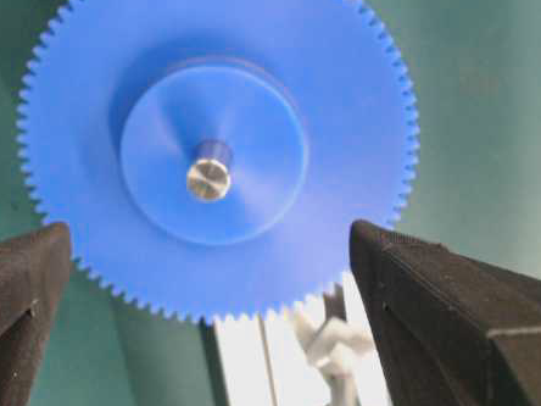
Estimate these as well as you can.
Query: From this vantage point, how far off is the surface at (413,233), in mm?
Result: Roughly 309 mm
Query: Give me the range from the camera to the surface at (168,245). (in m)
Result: Roughly 0.235 m
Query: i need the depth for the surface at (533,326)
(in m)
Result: Roughly 0.099 m
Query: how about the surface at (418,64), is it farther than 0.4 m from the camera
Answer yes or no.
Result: No
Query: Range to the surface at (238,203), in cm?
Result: Roughly 22.5 cm
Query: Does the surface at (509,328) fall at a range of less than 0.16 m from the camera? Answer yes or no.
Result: Yes
